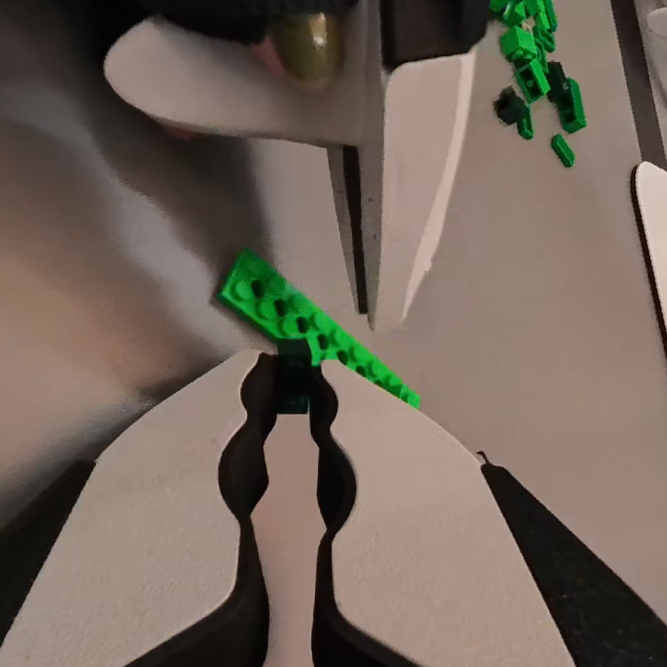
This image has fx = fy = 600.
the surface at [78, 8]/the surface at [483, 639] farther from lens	surface at [78, 8]
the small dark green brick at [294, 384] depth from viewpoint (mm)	136
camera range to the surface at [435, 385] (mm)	202
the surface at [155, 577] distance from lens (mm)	70
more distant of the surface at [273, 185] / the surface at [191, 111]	surface at [273, 185]
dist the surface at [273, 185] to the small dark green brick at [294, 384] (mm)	66
